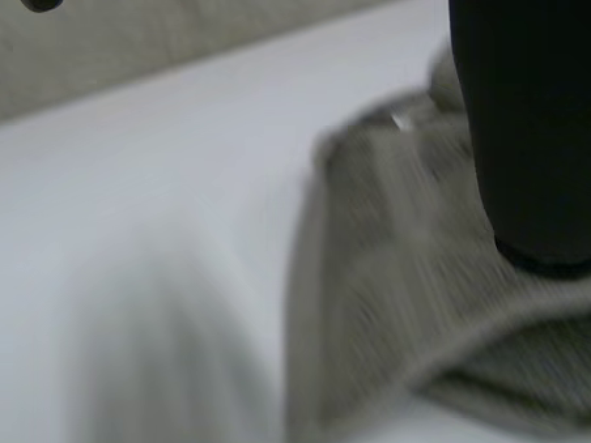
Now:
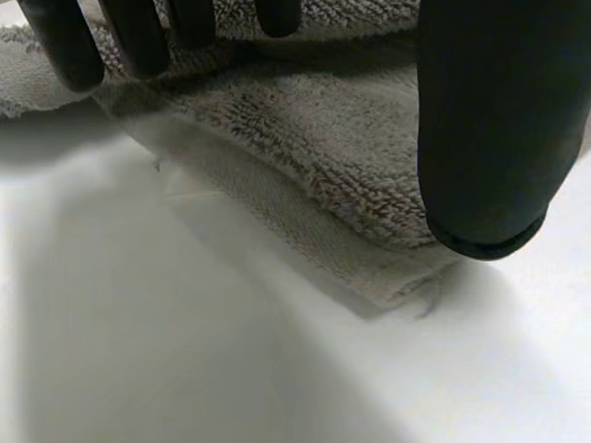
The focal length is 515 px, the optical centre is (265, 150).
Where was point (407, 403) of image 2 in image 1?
out of view
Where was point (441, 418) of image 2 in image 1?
out of view
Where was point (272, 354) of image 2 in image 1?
out of view
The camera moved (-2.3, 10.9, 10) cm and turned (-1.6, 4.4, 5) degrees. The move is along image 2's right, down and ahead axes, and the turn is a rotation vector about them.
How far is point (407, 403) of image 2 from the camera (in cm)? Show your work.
In image 1: out of view, so can't triangulate
Depth by eye ≈ 18.6 cm
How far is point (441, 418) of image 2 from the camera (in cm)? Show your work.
In image 1: out of view, so can't triangulate
Depth by eye ≈ 18.1 cm
